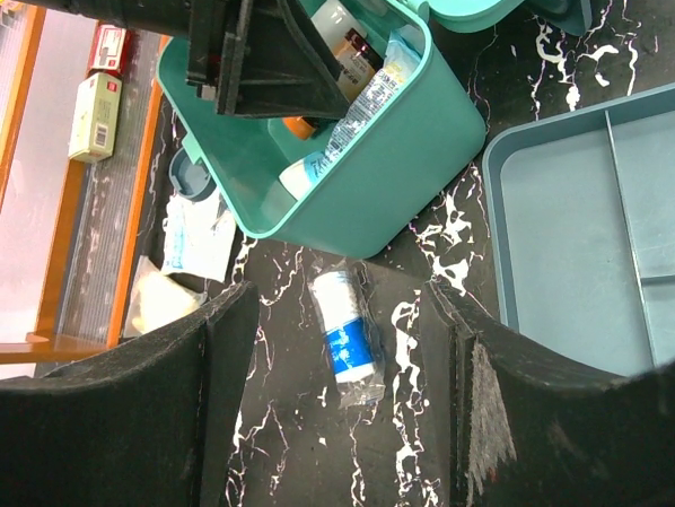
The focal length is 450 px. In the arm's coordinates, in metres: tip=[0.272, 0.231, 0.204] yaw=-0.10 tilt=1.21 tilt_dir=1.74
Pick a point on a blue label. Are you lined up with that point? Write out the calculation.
Blue label: pixel (352, 355)
Going straight down, the gripper lands at: (499, 320)
Gap right in the image ~ -0.103 m
Gap up in the image ~ -0.022 m
Image right, in the arm's axes = (cos(yaw), sin(yaw)) = (cos(-0.10), sin(-0.10)) = (0.995, -0.100)
Image up, in the arm's axes = (-sin(yaw), cos(yaw)) = (0.100, 0.995)
Move = gap right * image right + gap up * image up = -0.103 * (0.995, -0.100) + (-0.022) * (0.100, 0.995) = (-0.105, -0.012) m
New position = tip + move = (0.272, 0.231) + (-0.105, -0.012) = (0.167, 0.219) m
Length of the move = sqrt((-0.105)**2 + (-0.012)**2) = 0.106 m
Lined up (within 0.02 m)? 0.106 >= 0.02, so no
